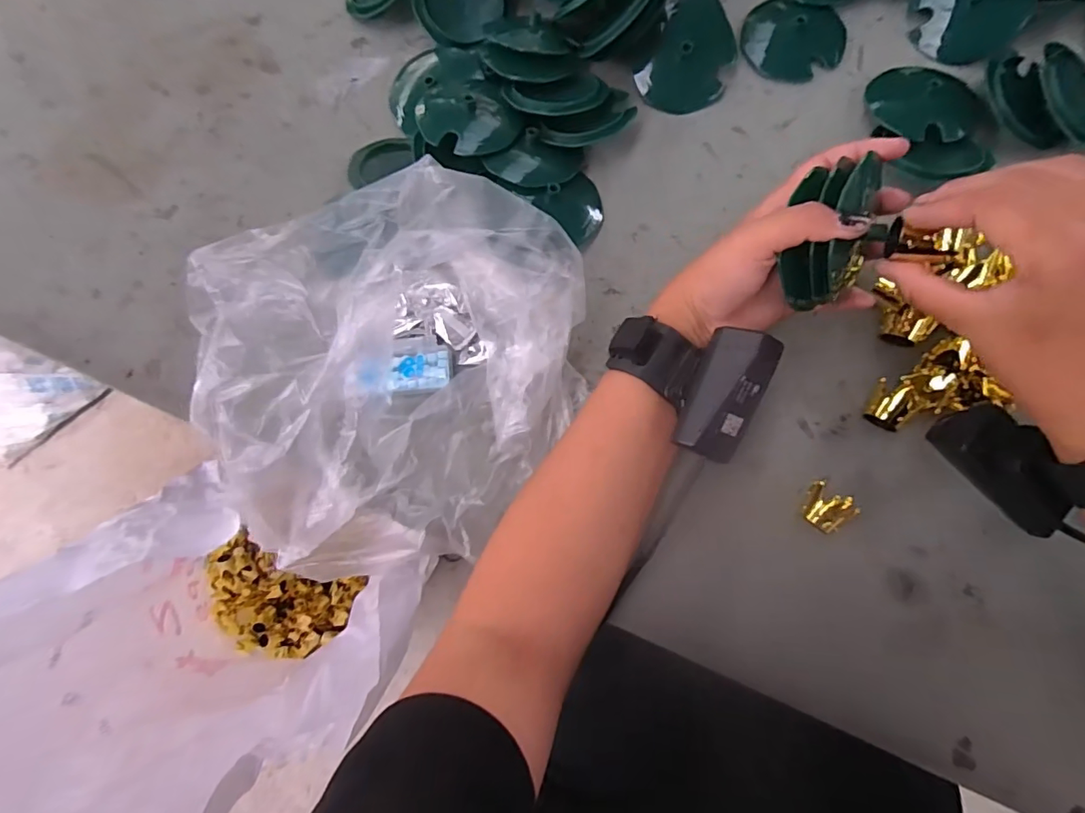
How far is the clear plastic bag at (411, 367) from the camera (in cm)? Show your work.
Edge pixels: (388, 176), (385, 563)
Real span: about 22.9 cm
Span in the image = sqrt((388 - 385)^2 + (563 - 176)^2) = 387 px
Focal length: about 500 px
Depth = focal length * real span / span in the image = 500 * 22.9 / 387 = 29.6 cm
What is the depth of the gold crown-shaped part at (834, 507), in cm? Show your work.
Edge pixels: (809, 487), (857, 514)
Real span: about 3.4 cm
Span in the image = sqrt((857 - 809)^2 + (514 - 487)^2) = 55 px
Depth = focal length * real span / span in the image = 500 * 3.4 / 55 = 30.9 cm
